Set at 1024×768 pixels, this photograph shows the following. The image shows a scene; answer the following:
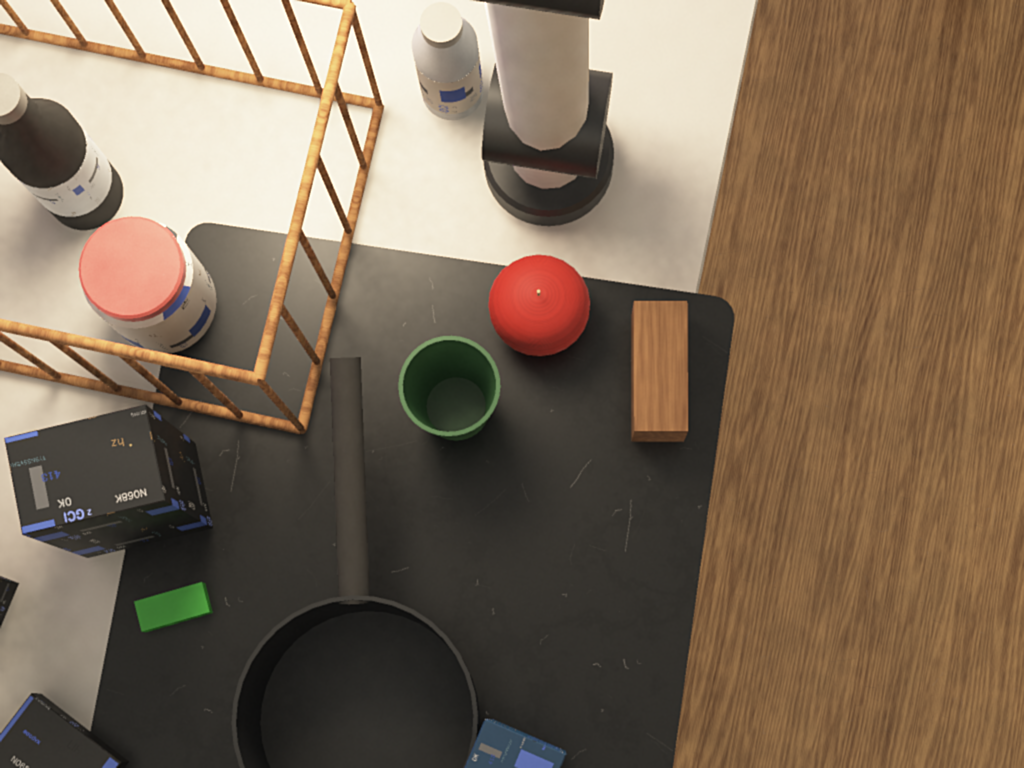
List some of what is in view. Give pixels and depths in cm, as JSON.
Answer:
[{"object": "block", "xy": [173, 607], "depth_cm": 137.7}, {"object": "jar", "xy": [147, 284], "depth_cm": 131.3}]

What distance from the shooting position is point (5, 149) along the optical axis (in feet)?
4.227

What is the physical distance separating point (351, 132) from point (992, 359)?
0.992 m

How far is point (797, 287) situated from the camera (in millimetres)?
2097

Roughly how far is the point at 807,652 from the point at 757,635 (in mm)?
57

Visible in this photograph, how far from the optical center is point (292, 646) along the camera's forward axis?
1.378 m

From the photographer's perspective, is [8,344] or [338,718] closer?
[8,344]

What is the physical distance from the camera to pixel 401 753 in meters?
1.362

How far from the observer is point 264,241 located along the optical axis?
1.440 meters

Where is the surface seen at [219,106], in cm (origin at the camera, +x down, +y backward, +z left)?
(-21.9, -146.1, 23.0)

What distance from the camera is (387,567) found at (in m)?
1.391

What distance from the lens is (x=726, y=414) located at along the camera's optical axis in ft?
6.801

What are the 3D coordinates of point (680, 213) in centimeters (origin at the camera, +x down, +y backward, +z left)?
(-13.2, -143.6, -13.0)

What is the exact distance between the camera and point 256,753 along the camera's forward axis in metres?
1.332

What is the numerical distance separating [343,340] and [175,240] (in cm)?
16.6

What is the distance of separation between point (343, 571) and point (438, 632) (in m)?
0.079

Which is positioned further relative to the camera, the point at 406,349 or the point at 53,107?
the point at 406,349

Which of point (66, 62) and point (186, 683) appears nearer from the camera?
point (186, 683)
